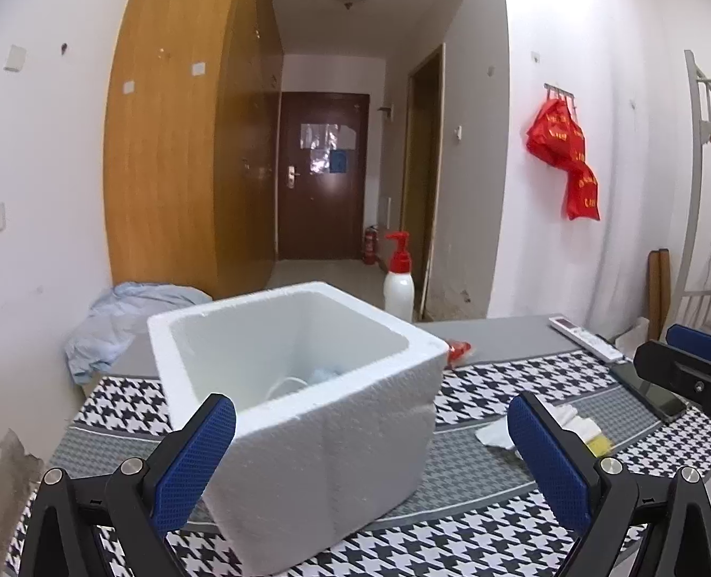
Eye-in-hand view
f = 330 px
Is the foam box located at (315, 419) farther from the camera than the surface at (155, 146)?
No.

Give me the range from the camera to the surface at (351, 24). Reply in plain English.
The surface at (351, 24) is at a depth of 2.39 m.

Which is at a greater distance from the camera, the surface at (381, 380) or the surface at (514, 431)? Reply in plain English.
Comparing how far the surface at (381, 380) and the surface at (514, 431) are from the camera, the farther is the surface at (381, 380).

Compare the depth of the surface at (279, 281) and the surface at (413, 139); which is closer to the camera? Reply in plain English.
Of the surface at (279, 281) and the surface at (413, 139), the shallower in depth is the surface at (413, 139).

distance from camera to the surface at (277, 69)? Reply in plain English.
The camera sees the surface at (277, 69) at a depth of 2.83 m.

